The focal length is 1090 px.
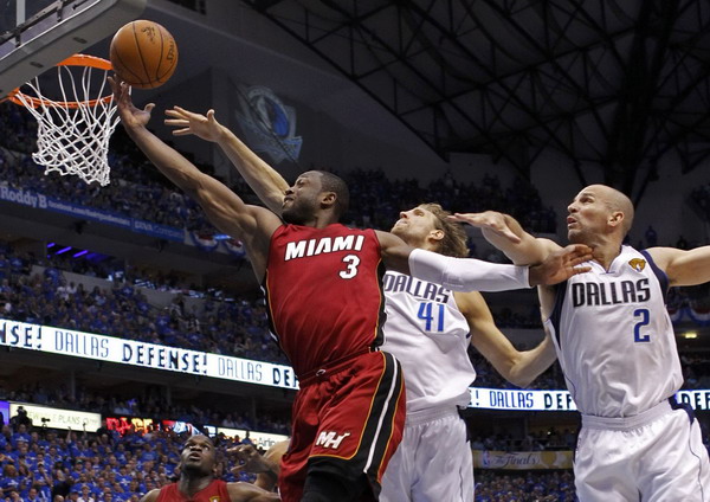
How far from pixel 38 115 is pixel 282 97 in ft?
76.0

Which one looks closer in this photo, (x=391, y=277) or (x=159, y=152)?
(x=159, y=152)

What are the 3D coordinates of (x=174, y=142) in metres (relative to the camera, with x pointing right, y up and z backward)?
(-5.26, 3.16, -31.78)

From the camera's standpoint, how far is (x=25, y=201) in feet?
82.6

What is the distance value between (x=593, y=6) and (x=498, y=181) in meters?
8.95

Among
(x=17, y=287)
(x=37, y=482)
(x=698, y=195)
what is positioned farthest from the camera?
(x=698, y=195)

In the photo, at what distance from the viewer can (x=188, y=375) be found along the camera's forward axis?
84.3 ft

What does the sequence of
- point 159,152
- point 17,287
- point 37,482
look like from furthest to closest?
1. point 17,287
2. point 37,482
3. point 159,152

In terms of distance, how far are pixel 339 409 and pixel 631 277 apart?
163cm

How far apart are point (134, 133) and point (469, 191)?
31.2 m

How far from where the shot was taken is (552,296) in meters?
5.01

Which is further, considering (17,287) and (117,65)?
(17,287)

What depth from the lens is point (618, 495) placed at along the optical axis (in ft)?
15.3

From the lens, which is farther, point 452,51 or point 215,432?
point 452,51

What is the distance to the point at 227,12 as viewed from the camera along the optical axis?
99.5 feet

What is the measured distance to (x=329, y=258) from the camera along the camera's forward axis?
4336 millimetres

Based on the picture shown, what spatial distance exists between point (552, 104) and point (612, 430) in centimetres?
2907

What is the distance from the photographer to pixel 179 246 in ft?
96.8

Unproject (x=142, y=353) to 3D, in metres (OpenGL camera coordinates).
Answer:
(-4.75, -2.29, -24.34)

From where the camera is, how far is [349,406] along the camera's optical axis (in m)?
4.02

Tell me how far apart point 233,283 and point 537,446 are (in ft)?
33.7

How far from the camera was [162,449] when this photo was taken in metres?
21.1

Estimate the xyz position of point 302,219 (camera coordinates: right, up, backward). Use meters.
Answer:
(-0.22, 0.13, -4.57)
